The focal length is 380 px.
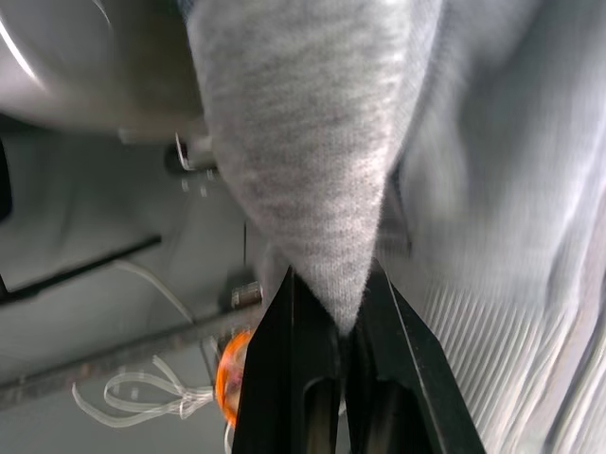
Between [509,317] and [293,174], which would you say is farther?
[509,317]

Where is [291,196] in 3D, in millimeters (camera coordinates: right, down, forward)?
(-1, -5, 61)

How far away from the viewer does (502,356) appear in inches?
3.81

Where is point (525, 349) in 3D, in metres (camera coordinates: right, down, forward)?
(0.059, 0.032, 0.096)

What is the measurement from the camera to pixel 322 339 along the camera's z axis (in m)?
0.063

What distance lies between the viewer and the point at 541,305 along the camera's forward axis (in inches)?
3.59

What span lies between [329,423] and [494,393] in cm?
5.9

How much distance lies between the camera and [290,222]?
0.208 feet

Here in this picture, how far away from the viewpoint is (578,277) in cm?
8.6

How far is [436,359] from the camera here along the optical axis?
2.49 inches

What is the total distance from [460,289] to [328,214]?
0.053m

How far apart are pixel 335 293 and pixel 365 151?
25 mm

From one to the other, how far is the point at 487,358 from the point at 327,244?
63 millimetres

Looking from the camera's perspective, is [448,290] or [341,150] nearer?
[341,150]

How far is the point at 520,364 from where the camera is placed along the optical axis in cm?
9.8

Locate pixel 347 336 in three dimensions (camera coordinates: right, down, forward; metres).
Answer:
(0.009, 0.020, 0.067)

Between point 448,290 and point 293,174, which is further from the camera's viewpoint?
point 448,290

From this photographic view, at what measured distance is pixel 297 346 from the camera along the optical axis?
0.062 meters

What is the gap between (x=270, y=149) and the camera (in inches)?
2.30
